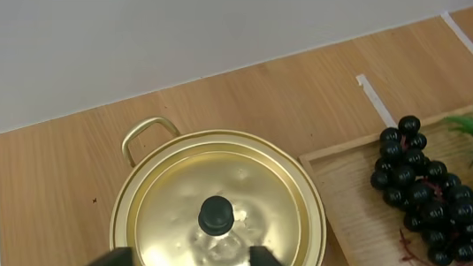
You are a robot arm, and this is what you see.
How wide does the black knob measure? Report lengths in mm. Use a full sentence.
For the black knob, the width is 25 mm.
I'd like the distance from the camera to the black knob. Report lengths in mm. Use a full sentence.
The depth of the black knob is 249 mm.
